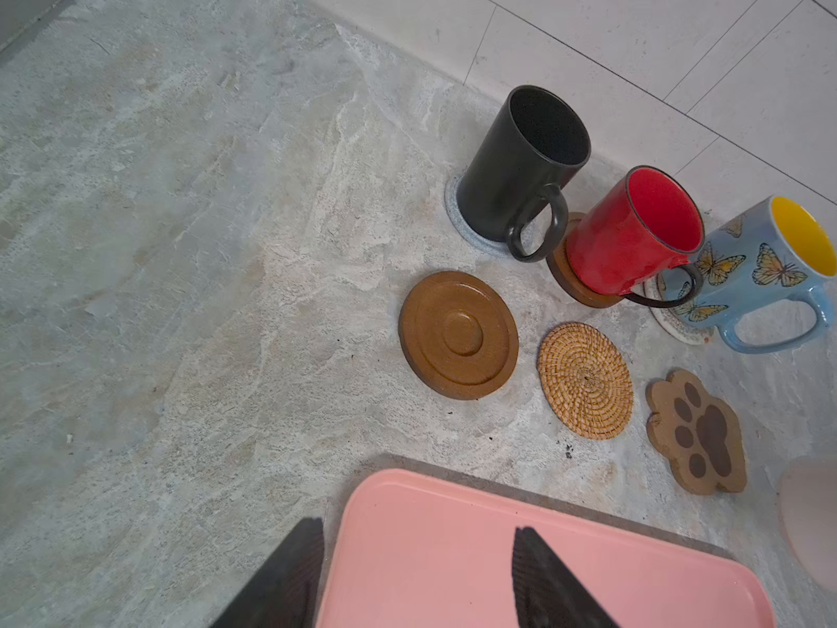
What is the full left/right, up/down, forward/back move of the jaws toward the red mug at (637, 236)? Measure in meters. That's 0.196 m right, 0.020 m up and 0.245 m forward.
What's the distance between the gripper's fingertips and the light blue cup at (766, 260)? Measure in meters. 0.405 m.
Which way, and how far, should the hand shift sideways to be centered on the paw coaster at (693, 428)? Measure in meters. About 0.285 m right.
I need to center on the brown disc at (456, 321). Shift left or right? From what I can see, right.
For alignment with the grey-blue coaster at (491, 247), what lateral step should the arm take? Measure in meters. For the grey-blue coaster at (491, 247): 0.080 m right.
how far ahead along the gripper direction is the paw coaster at (693, 428)
Measure in meters. Estimated 0.215 m.
